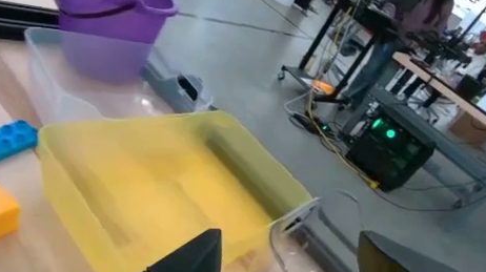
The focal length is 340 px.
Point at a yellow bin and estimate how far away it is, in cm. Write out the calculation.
Location: (155, 179)
Opposite edges: (57, 212), (279, 163)
Size in pixels = sqrt((279 - 57)^2 + (212 - 163)^2) = 227 px
Actual size ≈ 26.1 cm
Depth = focal length * actual size / size in pixels = 340 * 26.1 / 227 = 39.1 cm
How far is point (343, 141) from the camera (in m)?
3.06
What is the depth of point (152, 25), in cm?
46.6
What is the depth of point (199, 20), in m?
3.64
